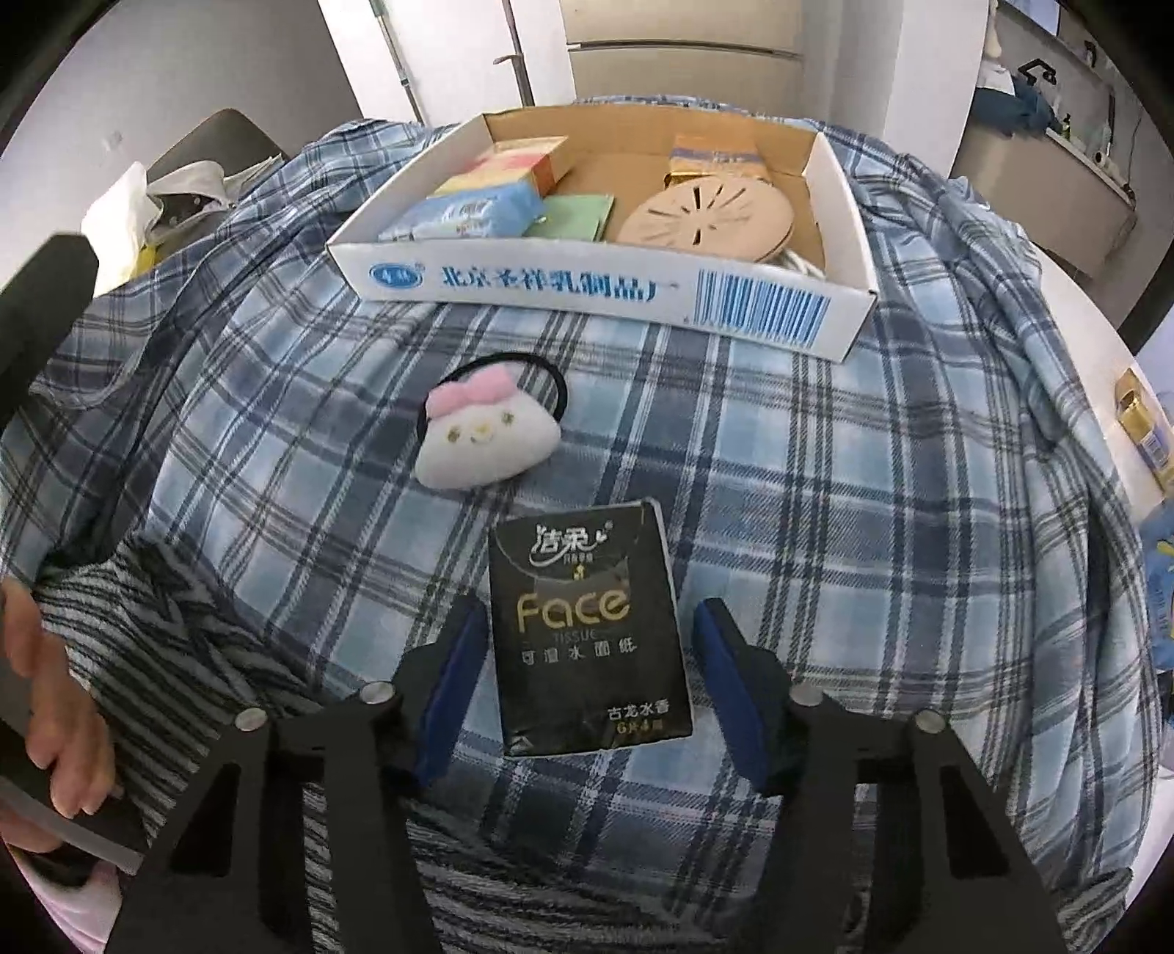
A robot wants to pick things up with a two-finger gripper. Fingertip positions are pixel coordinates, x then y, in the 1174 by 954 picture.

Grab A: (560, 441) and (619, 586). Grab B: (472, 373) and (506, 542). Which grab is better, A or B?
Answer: B

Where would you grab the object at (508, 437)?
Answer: [[418, 553], [547, 364]]

